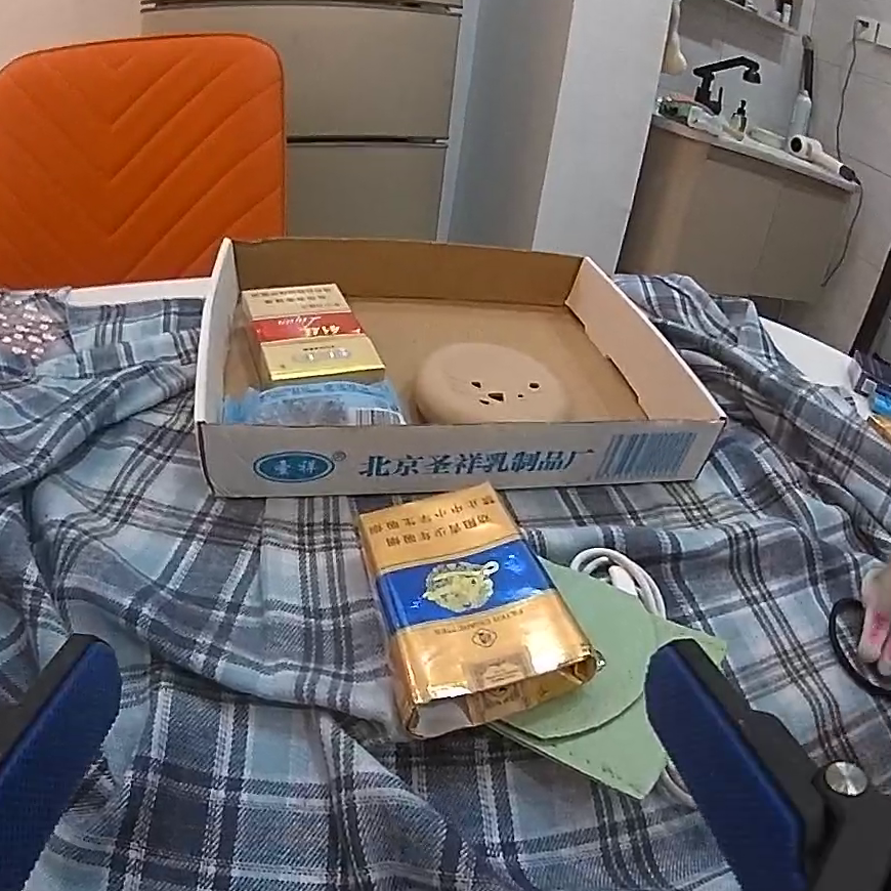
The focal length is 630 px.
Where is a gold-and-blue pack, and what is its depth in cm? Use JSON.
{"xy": [485, 642], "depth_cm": 17.3}
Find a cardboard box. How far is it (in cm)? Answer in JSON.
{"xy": [617, 429], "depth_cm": 25.8}
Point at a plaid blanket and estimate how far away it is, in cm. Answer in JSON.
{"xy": [321, 845], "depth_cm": 15.1}
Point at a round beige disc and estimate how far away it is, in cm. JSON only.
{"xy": [469, 383], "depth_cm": 30.7}
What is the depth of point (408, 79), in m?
0.904
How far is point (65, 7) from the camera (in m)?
1.012
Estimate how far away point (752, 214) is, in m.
1.291
